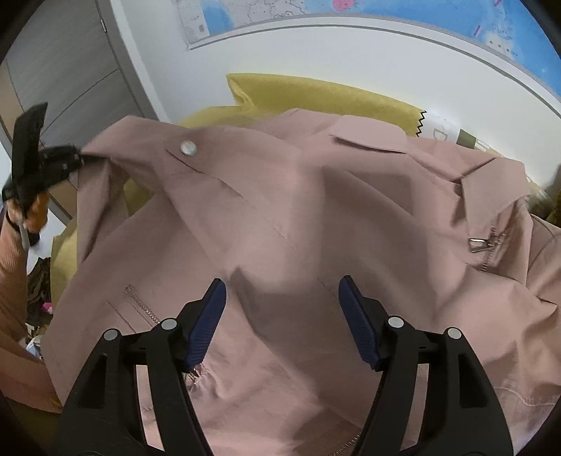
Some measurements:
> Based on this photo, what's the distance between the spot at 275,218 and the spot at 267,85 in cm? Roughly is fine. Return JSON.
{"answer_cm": 30}
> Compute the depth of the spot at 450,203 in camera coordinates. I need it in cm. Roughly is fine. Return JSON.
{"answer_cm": 15}
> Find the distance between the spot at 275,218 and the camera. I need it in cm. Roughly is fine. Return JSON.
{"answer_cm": 16}
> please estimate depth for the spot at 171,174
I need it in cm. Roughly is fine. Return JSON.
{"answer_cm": 18}
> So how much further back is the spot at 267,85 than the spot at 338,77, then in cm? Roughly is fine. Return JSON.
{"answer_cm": 9}
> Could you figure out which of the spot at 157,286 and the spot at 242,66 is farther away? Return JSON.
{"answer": "spot at 242,66"}
